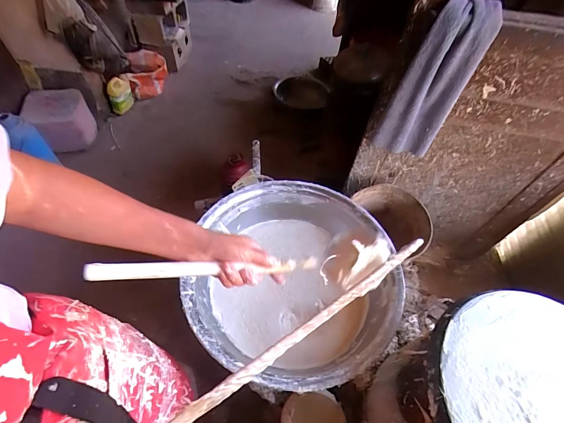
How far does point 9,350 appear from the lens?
0.24 m

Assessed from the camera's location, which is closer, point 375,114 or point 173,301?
point 375,114

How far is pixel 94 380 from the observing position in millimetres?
384

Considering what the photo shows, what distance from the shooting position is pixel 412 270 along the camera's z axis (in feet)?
4.99

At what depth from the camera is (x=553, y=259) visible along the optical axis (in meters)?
1.45

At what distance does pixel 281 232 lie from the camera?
981 millimetres

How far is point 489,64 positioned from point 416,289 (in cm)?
98.3

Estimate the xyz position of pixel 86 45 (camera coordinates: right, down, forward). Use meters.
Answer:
(-1.243, -1.054, 2.032)

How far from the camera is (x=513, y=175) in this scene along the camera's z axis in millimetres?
1214

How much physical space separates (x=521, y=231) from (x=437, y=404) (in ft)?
5.07

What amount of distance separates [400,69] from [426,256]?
943 mm

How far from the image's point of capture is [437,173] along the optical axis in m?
1.25

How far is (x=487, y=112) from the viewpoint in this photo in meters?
1.02

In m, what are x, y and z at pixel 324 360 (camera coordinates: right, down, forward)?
(0.100, 0.352, 0.754)

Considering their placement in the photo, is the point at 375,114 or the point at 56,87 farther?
the point at 56,87

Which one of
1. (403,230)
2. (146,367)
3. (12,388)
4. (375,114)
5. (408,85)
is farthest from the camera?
(403,230)

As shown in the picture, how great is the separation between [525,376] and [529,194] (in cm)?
101.7

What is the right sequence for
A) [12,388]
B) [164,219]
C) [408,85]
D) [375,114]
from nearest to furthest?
[12,388] < [164,219] < [408,85] < [375,114]

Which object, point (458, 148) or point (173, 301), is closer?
point (458, 148)

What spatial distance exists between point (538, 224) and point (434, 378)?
146.4cm

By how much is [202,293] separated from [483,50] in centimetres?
93.9

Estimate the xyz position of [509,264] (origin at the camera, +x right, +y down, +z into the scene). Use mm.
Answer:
(1198, 278, 1683)

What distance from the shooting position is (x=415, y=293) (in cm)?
147.9
